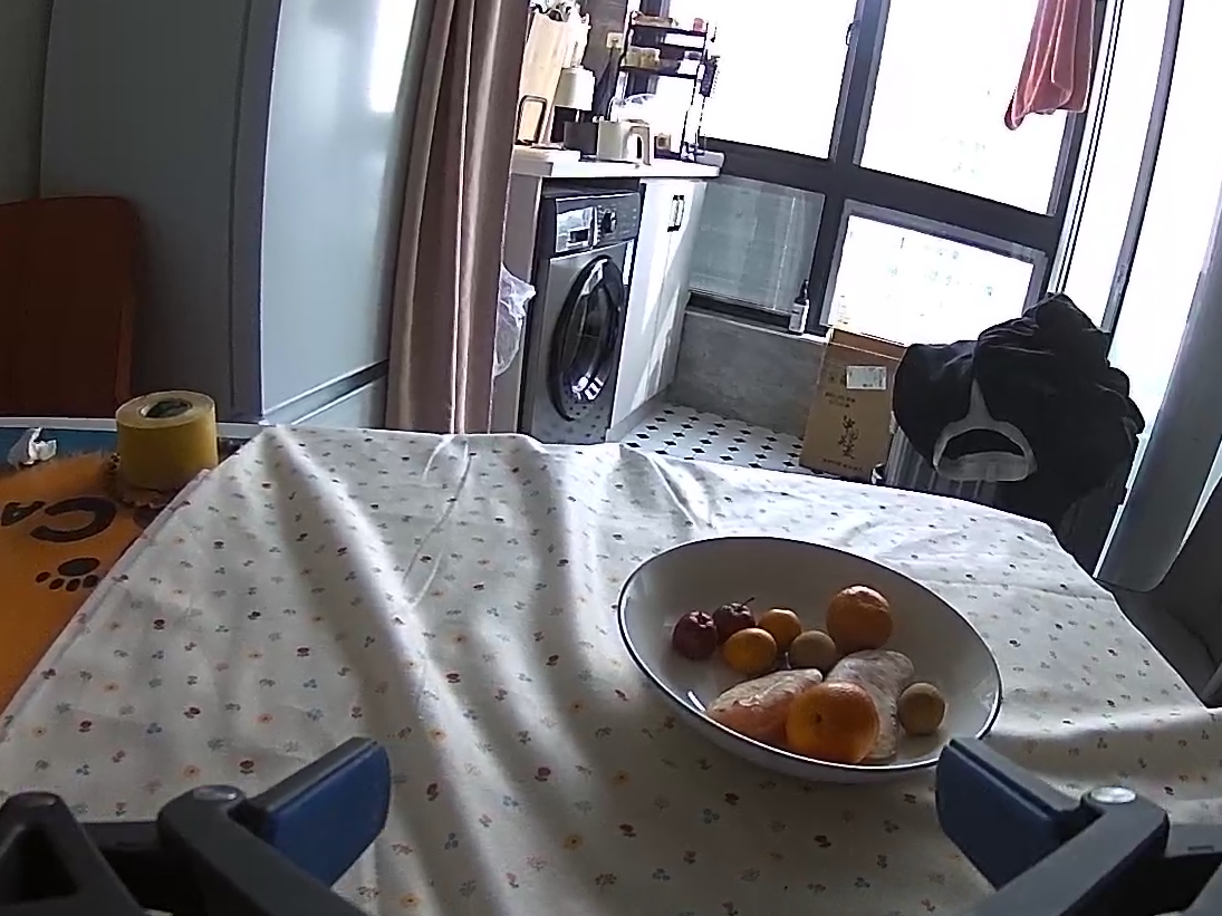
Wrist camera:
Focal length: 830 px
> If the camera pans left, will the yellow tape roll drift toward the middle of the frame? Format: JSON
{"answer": "yes"}
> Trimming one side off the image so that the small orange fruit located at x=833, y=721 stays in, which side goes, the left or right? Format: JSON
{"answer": "left"}
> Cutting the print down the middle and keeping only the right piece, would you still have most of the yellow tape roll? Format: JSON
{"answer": "no"}
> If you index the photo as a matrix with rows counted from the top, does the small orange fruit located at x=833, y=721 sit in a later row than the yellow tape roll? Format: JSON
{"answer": "yes"}
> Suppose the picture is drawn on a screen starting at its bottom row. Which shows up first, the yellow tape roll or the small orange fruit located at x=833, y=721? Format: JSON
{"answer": "the small orange fruit"}
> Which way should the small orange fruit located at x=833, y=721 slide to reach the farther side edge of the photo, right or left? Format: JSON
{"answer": "left"}
